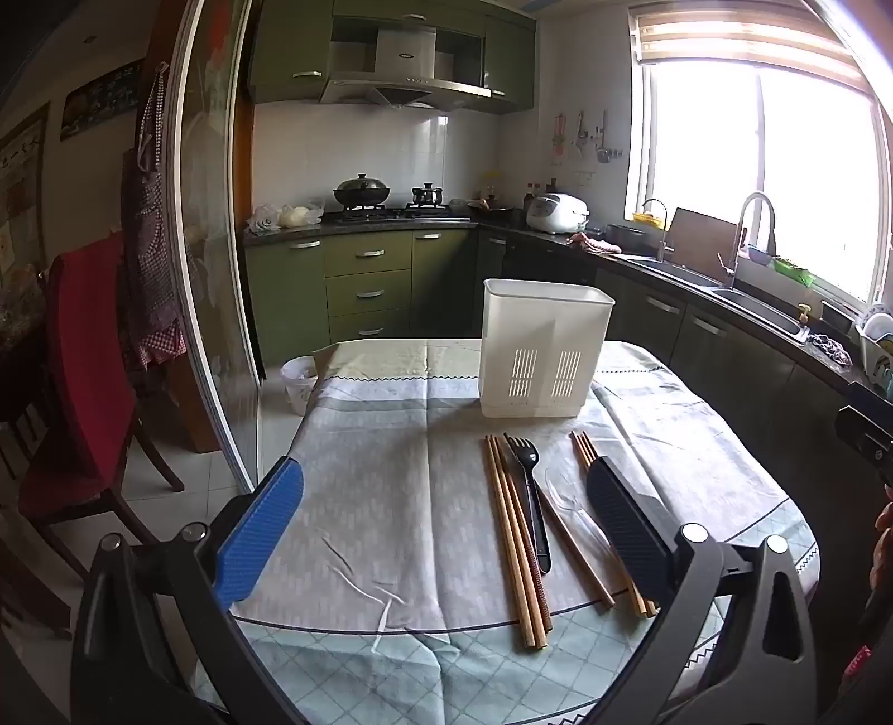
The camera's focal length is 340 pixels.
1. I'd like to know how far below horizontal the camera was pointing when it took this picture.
Approx. 28 deg.
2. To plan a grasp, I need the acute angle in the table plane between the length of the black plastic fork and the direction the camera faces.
Approx. 6 deg.
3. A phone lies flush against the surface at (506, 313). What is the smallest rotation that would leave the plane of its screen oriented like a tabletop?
Approx. 87 deg.
